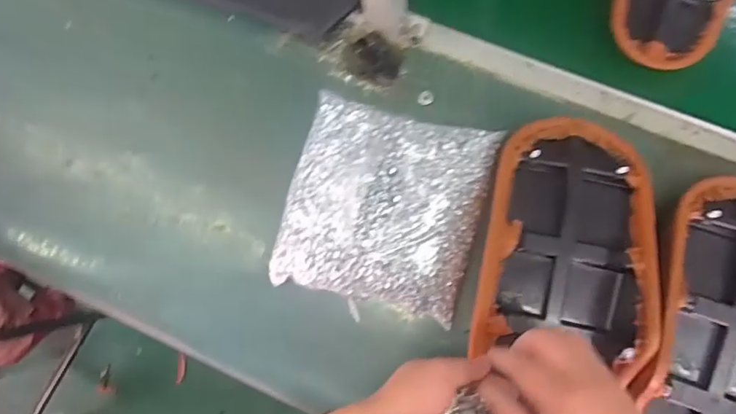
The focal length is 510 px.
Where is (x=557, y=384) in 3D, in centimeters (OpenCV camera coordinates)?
(13.8, 12.9, 36.6)

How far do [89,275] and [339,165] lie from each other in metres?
0.369

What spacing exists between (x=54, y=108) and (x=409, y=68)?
20.06 inches

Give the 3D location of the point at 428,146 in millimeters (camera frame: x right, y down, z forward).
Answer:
(75, -74, 632)

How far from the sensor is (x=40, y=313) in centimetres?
127.6

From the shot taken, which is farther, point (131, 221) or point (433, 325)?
point (131, 221)

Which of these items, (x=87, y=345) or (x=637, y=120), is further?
(x=87, y=345)

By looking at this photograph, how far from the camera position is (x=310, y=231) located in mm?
628

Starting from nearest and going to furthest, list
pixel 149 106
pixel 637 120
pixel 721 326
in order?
pixel 721 326
pixel 637 120
pixel 149 106

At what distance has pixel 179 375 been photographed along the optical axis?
1.451m

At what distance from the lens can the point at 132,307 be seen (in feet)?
2.290

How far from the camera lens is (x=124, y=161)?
72.8 cm

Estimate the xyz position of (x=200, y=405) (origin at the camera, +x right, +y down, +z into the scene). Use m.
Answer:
(-0.466, 0.552, 1.429)

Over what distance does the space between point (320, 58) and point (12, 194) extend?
46.8 centimetres

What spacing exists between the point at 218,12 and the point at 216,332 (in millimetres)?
456

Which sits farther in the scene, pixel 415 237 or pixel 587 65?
pixel 587 65

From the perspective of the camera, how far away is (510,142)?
62.2 cm

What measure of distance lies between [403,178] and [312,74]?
0.205m

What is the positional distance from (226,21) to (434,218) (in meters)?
0.425

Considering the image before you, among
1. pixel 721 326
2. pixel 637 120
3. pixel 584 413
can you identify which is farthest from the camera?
pixel 637 120

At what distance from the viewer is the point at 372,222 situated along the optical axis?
0.620 meters

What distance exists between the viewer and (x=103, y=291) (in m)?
0.696

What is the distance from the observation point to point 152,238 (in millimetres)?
716
